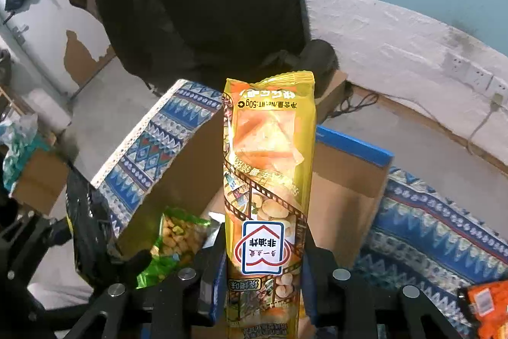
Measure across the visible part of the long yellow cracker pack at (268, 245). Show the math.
Actual size ~ 3.2 cm
Edges: (226, 245), (303, 245)
Size in the image = 303 - 226 = 77 px
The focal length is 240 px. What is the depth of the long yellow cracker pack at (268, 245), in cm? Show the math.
Depth = focal length * actual size / size in the image = 240 * 3.2 / 77 = 10.0 cm
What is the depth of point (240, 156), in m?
0.093
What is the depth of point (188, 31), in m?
0.437
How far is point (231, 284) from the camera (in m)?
0.092
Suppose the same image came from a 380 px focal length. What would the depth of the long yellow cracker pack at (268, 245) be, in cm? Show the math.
Depth = focal length * actual size / size in the image = 380 * 3.2 / 77 = 15.8 cm
